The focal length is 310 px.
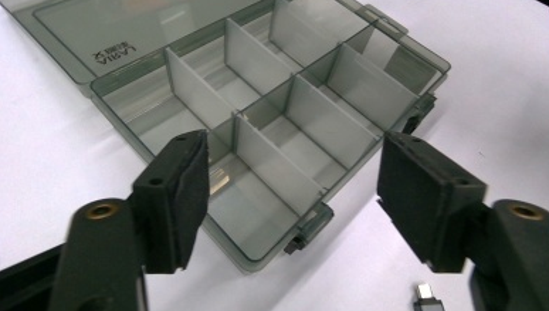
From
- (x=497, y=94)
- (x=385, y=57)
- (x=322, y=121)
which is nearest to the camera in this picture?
(x=322, y=121)

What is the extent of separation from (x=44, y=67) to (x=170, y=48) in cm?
10.2

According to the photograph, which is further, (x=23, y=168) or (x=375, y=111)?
(x=375, y=111)

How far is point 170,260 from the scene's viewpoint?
0.071 meters

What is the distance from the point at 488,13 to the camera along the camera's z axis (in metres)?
0.345

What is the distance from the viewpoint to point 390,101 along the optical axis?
20.6 cm

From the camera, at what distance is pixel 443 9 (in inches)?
13.13

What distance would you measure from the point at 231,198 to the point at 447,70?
6.73 inches

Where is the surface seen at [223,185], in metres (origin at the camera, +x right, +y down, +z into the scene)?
(-0.031, 0.018, 0.188)

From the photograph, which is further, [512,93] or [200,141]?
[512,93]

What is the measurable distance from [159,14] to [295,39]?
11.8 centimetres

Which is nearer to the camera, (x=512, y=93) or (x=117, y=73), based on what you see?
(x=117, y=73)

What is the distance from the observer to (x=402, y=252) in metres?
0.185

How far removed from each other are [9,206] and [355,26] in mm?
253

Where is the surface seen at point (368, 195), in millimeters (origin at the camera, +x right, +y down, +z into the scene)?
(61, 26, 201)

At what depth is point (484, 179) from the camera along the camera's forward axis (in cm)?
22.4

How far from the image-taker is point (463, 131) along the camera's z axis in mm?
245

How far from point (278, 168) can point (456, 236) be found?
0.104 meters

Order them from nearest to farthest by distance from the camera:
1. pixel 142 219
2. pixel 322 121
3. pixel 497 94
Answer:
pixel 142 219
pixel 322 121
pixel 497 94

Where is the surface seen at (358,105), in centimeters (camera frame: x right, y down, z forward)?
(6.3, -3.7, 23.0)

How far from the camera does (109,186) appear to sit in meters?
0.178

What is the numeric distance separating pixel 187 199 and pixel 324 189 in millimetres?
87

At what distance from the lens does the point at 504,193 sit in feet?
0.723
